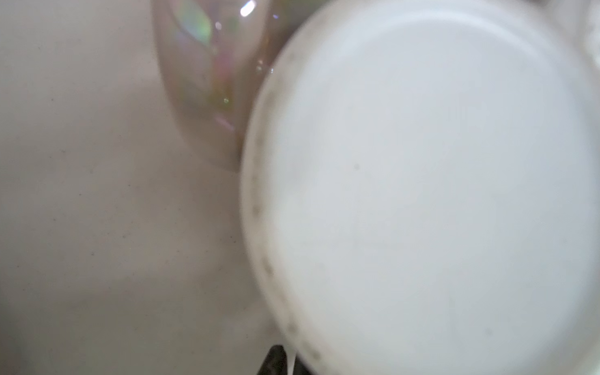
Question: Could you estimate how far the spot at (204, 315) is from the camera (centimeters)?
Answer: 12.7 cm

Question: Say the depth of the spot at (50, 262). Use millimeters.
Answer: 125 mm

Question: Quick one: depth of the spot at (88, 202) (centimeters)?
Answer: 13.0 cm

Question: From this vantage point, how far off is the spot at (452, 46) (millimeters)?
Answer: 46 mm

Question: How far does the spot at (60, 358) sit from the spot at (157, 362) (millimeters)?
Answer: 38 mm

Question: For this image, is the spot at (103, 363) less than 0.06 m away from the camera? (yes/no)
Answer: no

